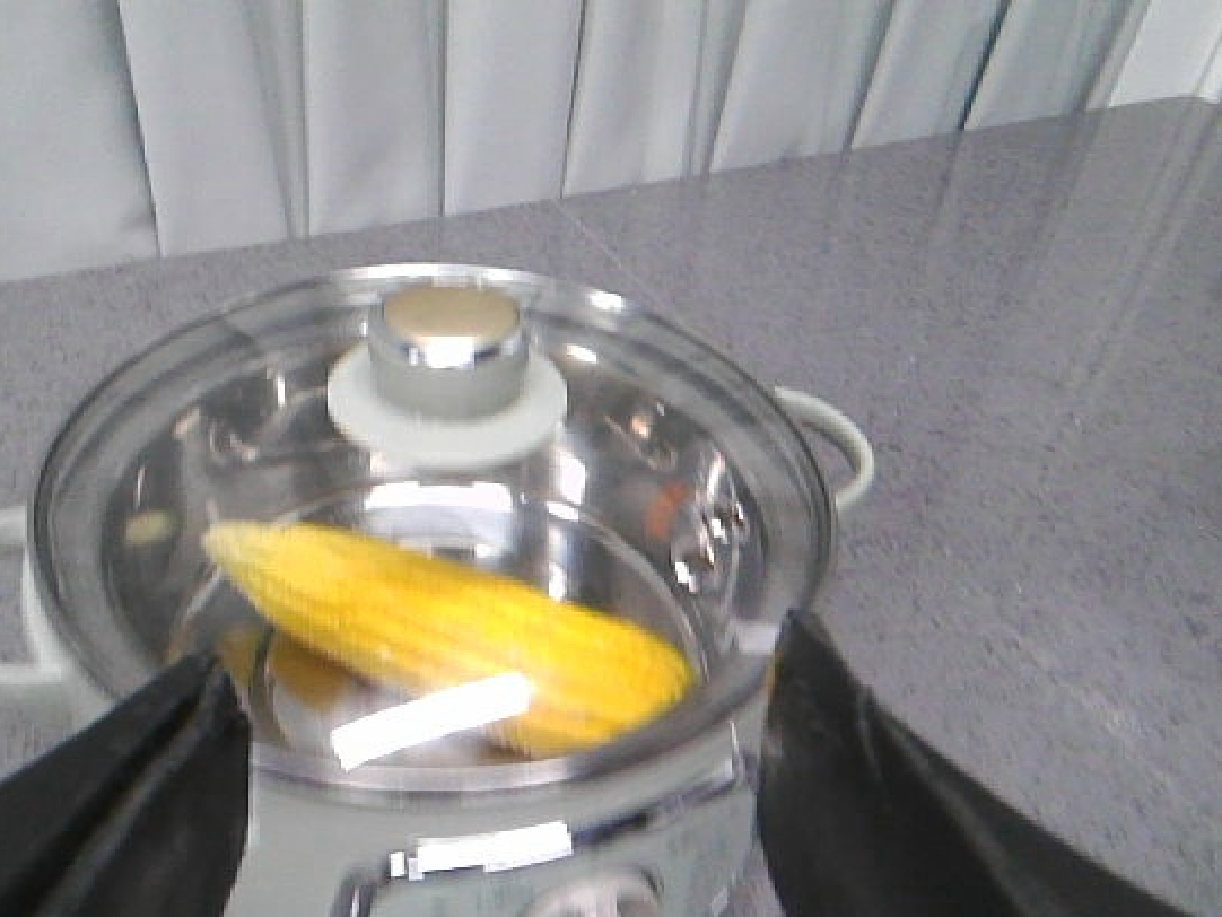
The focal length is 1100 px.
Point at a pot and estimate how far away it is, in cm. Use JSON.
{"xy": [513, 423], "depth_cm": 31.5}
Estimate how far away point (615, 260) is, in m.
0.736
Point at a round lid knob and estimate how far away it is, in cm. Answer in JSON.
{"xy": [448, 344], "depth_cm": 29.6}
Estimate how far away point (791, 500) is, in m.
0.342
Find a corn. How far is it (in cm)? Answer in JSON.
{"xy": [407, 619], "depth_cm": 36.0}
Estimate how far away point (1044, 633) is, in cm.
49.4
